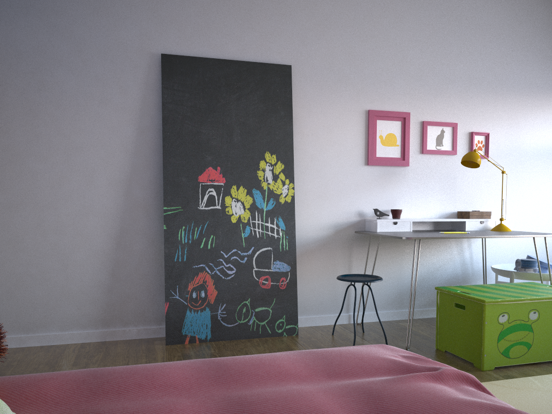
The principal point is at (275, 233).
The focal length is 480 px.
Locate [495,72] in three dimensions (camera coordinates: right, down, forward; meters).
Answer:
(1.91, -1.40, 4.15)

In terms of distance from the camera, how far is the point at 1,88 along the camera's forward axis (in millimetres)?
3095

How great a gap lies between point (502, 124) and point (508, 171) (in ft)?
1.38

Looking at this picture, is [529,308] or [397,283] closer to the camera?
[529,308]

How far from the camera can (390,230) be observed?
3720 mm

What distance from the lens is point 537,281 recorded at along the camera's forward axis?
4403 millimetres

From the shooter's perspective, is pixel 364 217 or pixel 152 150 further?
pixel 364 217

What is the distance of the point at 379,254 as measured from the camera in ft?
12.9

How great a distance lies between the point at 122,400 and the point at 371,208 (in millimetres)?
2989

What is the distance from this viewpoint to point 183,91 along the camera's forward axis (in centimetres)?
336

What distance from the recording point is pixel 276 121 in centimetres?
355

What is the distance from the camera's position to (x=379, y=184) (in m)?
3.89

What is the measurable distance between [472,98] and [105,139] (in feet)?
9.89

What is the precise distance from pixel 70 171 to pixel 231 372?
2.38 metres

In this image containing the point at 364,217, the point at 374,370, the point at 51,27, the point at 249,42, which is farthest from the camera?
the point at 364,217

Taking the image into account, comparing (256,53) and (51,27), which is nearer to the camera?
(51,27)

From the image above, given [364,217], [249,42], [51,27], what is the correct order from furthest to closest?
1. [364,217]
2. [249,42]
3. [51,27]

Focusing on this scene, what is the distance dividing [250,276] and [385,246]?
121cm

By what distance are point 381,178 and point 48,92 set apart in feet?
8.30

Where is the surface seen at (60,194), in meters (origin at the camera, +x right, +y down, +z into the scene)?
(-1.46, -0.26, 3.23)

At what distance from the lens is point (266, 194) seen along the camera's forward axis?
350 centimetres

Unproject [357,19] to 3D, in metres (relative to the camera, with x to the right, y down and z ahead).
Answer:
(0.64, -1.68, 3.76)

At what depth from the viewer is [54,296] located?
3.25 m
